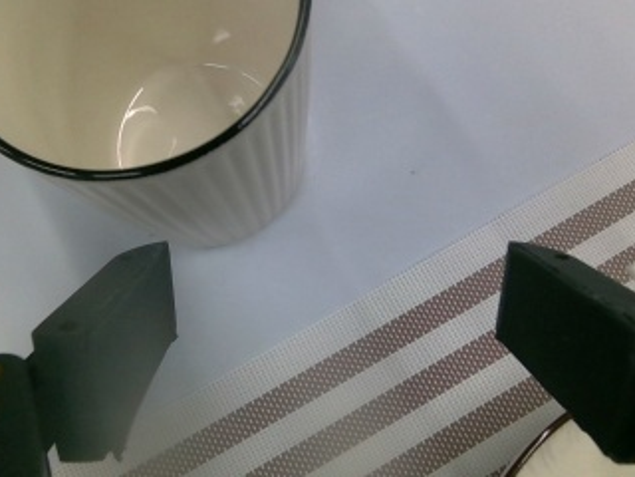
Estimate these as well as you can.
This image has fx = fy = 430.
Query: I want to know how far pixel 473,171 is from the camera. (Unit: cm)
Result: 19 cm or so.
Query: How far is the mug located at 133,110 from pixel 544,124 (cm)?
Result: 19 cm
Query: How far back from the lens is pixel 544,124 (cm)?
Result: Close to 20 cm.
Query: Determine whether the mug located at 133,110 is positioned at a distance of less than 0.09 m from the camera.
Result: no
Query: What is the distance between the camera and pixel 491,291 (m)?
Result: Around 0.18 m.
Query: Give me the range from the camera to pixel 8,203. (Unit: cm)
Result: 18 cm, roughly.
